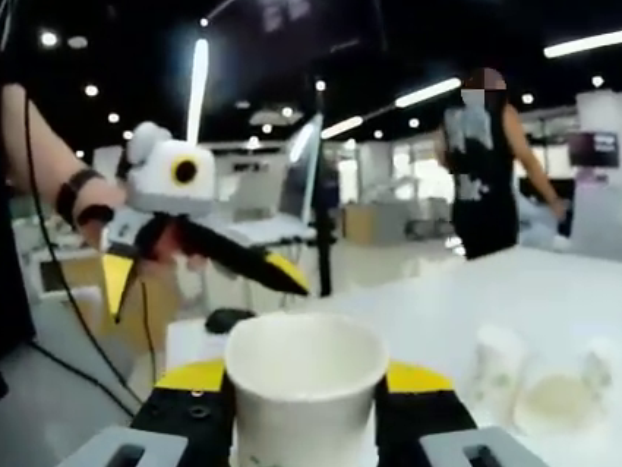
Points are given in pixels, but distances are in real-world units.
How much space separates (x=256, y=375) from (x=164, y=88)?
4.577 m

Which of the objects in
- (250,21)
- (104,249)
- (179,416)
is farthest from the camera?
(250,21)

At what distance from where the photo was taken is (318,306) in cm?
63.4

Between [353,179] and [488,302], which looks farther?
[353,179]

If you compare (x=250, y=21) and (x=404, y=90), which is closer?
(x=250, y=21)

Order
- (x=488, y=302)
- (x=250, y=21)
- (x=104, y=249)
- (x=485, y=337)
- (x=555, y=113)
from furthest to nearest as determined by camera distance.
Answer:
(x=555, y=113)
(x=250, y=21)
(x=488, y=302)
(x=485, y=337)
(x=104, y=249)

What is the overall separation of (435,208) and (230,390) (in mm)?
5803

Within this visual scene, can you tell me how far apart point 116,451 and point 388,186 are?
5.826 m

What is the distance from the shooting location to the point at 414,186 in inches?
217.46

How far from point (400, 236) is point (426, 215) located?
653mm

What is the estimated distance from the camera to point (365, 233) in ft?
17.248

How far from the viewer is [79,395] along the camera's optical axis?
0.578 ft

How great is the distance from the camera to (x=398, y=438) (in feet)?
0.210

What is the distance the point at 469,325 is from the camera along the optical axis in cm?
46.5

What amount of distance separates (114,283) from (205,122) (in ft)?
19.299

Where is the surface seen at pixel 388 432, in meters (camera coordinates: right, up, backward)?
(0.020, -0.051, -0.067)

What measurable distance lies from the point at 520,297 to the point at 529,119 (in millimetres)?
5448

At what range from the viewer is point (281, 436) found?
0.273 feet

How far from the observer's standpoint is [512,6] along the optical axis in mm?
2102

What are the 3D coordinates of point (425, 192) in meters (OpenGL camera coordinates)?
(2.131, 0.753, -5.493)

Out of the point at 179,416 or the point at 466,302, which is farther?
the point at 466,302

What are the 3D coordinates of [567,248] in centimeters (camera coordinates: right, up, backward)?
(189.8, -12.3, -172.1)

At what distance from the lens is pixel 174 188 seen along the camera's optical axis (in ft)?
0.802
